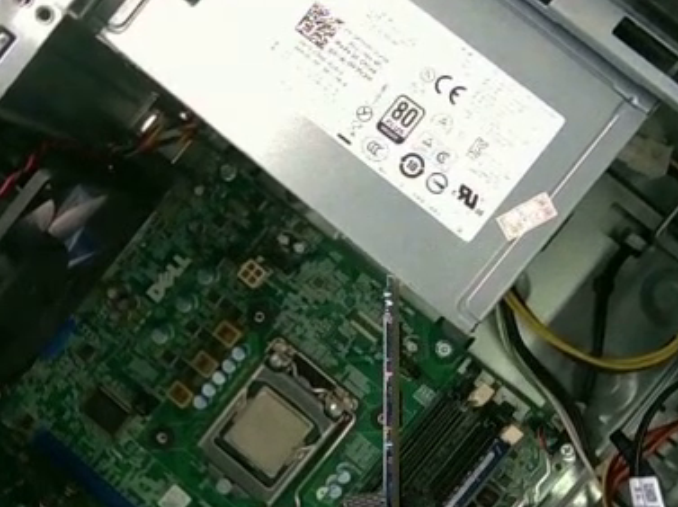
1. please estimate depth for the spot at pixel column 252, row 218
34.2 centimeters
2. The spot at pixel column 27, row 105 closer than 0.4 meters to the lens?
yes
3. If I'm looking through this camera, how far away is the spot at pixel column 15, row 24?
19.0 centimeters
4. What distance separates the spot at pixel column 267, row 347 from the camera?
33.4 centimeters
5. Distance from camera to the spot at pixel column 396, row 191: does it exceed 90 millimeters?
yes
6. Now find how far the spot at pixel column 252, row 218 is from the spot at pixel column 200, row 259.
3.2 centimeters
